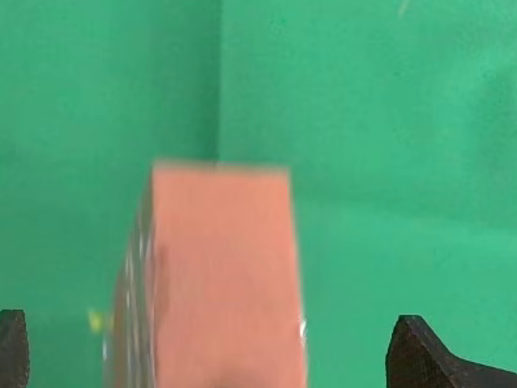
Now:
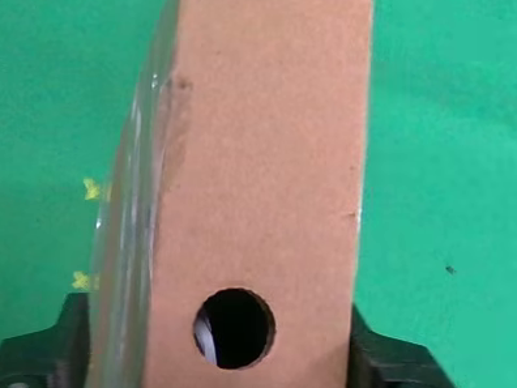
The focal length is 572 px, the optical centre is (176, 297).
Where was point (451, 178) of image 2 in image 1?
[407, 268]
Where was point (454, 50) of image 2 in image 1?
[389, 161]
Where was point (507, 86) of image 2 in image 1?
[440, 186]
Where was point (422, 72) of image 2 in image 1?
[365, 182]
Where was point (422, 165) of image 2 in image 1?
[380, 260]
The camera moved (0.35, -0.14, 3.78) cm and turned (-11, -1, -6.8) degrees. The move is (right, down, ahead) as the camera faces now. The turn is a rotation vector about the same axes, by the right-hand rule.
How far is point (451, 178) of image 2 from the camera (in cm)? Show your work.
Same point in image 1: (407, 268)
Lens distortion: small
Corrected for the turn = (407, 268) rotated by (11, 1, 6.8) degrees = (433, 185)
Disparity in x = 433 - 451 = -18 px
Pixels from centre = 433 - 176 = 257 px
Depth = (focal length · move right - pixels from centre · move ahead) / disparity = (572 · 0.35 - 257 · 3.78) / (-18) = (200.2 - 971.46) / (-18) = -771.26 / (-18) = 42.8 cm
